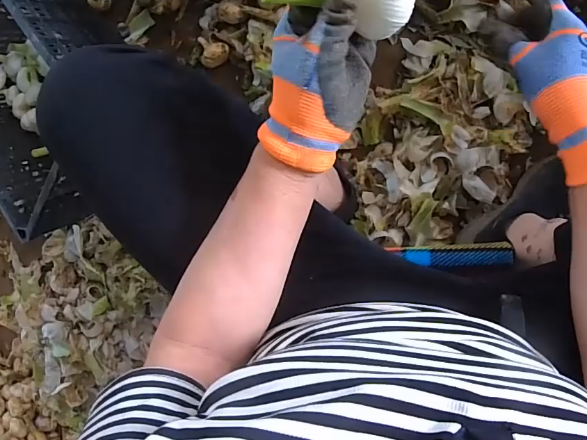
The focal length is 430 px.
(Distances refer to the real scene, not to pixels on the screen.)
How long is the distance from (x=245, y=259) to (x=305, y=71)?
141 mm

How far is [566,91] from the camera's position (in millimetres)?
243

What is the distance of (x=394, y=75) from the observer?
2.054 ft

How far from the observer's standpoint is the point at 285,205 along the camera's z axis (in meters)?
0.313

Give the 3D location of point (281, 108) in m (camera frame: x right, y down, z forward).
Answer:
(-0.009, -0.076, 0.286)

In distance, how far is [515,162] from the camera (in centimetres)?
57.7

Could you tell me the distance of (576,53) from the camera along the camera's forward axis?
239mm

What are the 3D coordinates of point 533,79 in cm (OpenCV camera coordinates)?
(16.7, -10.4, 25.8)

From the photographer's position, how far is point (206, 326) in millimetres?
319

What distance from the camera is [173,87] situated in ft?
1.056

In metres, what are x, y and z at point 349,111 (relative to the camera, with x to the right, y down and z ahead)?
(0.038, -0.077, 0.294)

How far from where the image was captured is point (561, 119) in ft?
0.827

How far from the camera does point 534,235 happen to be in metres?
0.475
